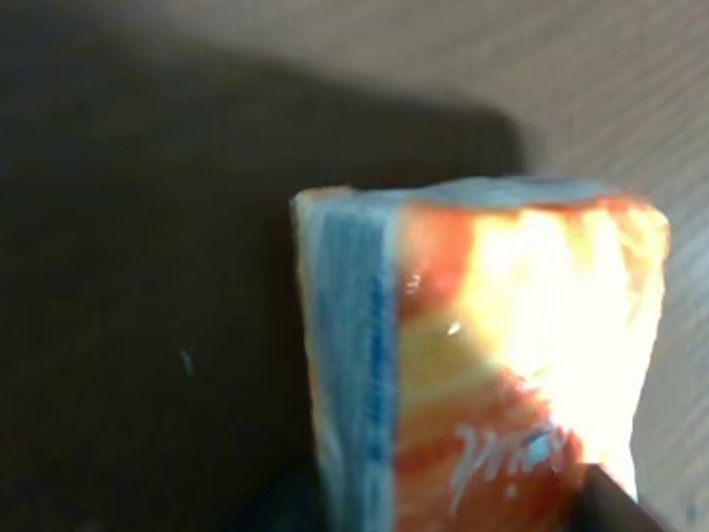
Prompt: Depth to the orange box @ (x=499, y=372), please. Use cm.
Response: around 7.4 centimeters

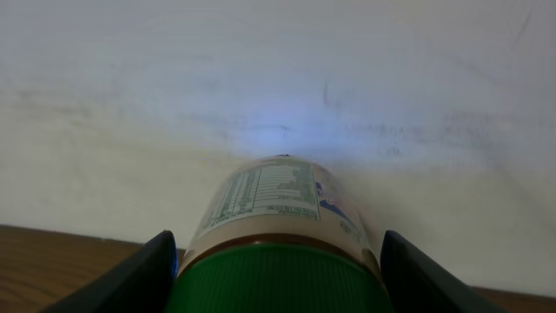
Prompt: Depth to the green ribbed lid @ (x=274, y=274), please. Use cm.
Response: around 6.3 centimeters

